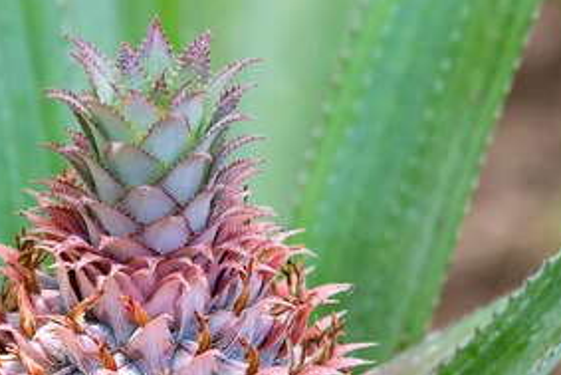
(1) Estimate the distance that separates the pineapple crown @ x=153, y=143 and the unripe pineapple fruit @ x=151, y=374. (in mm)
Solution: That's roughly 47mm.
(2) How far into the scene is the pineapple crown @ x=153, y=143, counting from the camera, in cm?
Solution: Somewhere near 49.4cm.
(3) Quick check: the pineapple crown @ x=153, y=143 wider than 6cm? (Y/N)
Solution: N
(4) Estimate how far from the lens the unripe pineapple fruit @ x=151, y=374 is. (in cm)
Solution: The depth is 50.2cm.
